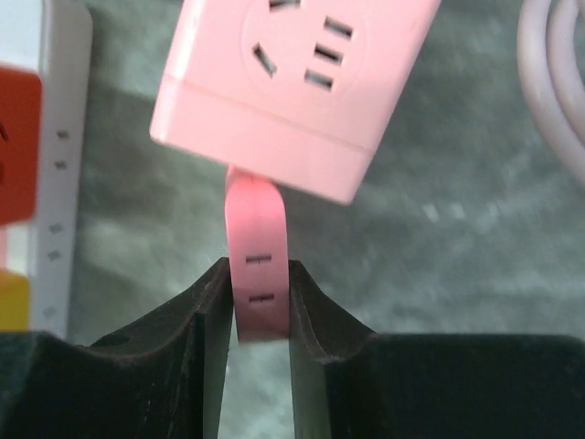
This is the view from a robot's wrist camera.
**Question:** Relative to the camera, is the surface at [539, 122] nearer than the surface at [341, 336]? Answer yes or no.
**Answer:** No

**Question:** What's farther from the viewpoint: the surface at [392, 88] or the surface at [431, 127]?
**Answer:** surface at [431, 127]

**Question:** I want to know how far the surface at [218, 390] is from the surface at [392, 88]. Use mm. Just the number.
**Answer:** 94

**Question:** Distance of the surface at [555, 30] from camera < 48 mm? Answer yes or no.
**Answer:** No

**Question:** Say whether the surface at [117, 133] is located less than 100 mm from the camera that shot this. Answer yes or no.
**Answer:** No

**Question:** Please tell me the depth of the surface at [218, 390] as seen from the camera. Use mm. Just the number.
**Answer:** 108

